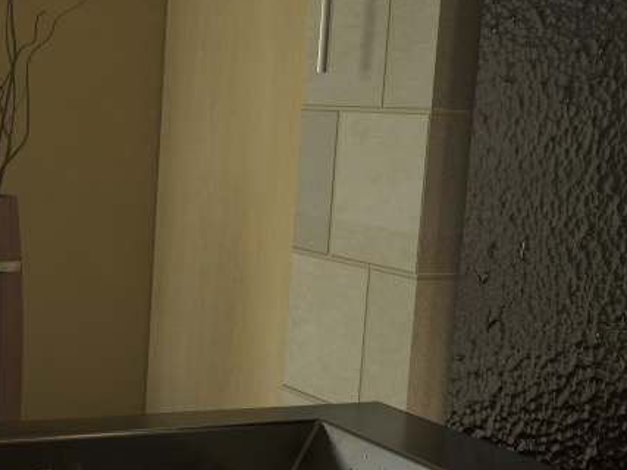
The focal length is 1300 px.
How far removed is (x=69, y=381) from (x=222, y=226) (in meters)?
0.77

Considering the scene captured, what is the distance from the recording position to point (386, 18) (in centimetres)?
260

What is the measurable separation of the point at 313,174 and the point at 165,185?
1445 millimetres

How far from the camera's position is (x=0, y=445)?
1.71m

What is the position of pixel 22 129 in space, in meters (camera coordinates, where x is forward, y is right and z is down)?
(3.97, -0.89, -0.32)

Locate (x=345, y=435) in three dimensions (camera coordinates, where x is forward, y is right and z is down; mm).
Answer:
(1913, 47, 296)

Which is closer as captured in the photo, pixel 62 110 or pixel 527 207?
pixel 527 207

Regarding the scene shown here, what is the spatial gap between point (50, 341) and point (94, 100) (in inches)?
30.4

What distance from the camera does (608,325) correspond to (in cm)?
210

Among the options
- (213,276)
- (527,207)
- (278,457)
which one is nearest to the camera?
(278,457)

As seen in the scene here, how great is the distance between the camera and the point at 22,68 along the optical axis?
3.95m

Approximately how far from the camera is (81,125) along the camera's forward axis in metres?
4.07

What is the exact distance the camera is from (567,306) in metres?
2.18

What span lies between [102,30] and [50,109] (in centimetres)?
30

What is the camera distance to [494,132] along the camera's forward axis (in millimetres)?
2343

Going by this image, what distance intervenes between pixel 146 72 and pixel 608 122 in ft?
7.59

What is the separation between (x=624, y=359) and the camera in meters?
2.07

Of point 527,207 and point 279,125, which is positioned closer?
point 527,207

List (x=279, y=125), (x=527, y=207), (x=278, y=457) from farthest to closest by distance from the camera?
(x=279, y=125) → (x=527, y=207) → (x=278, y=457)

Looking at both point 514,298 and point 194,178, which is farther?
point 194,178

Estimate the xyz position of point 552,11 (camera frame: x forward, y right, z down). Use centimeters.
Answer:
(222, 39, -37)

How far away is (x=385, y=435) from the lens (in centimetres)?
190

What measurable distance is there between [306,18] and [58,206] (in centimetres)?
108
